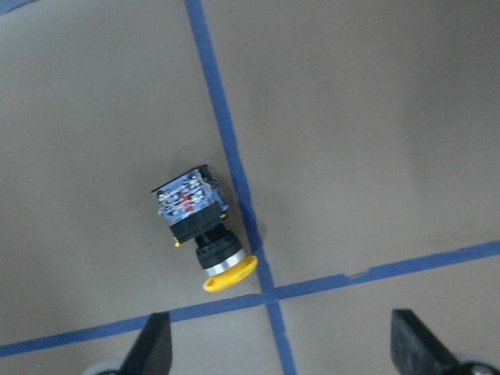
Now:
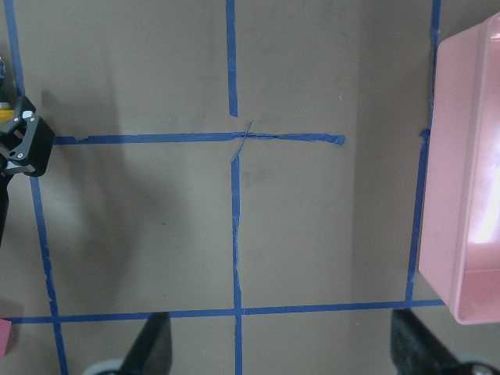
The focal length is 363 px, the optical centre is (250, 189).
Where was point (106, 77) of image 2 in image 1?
[391, 163]
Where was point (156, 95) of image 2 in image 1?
[486, 173]
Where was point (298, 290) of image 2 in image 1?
out of view
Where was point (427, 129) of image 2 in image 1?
out of view
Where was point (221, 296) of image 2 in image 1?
out of view
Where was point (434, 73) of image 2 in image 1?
out of view
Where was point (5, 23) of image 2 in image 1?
[212, 115]
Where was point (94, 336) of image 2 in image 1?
out of view
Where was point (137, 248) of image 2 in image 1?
out of view
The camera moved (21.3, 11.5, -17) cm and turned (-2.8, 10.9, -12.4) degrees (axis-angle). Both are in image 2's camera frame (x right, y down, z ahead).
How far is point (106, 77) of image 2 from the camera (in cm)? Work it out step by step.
In image 1: (391, 163)
Lens distortion: small
Without the rotation = (391, 163) rotated by (2.8, -10.9, 12.4) degrees = (321, 169)
Shift in x = 321 - 106 = 215 px
Pixels from centre = 321 - 250 = 71 px
Depth = (focal length * move right - pixels from centre * move ahead) / shift = (363 * 21.3 - 71 * (-17)) / 215 = (7731.9 - (-1207)) / 215 = 8938.9 / 215 = 41.6 cm
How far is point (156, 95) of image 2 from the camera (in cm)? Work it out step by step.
In image 1: (486, 173)
Lens distortion: small
Without the rotation = (486, 173) rotated by (2.8, -10.9, 12.4) degrees = (398, 197)
Shift in x = 398 - 156 = 242 px
Pixels from centre = 398 - 250 = 148 px
Depth = (focal length * move right - pixels from centre * move ahead) / shift = (363 * 21.3 - 148 * (-17)) / 242 = (7731.9 - (-2516)) / 242 = 10247.9 / 242 = 42.3 cm
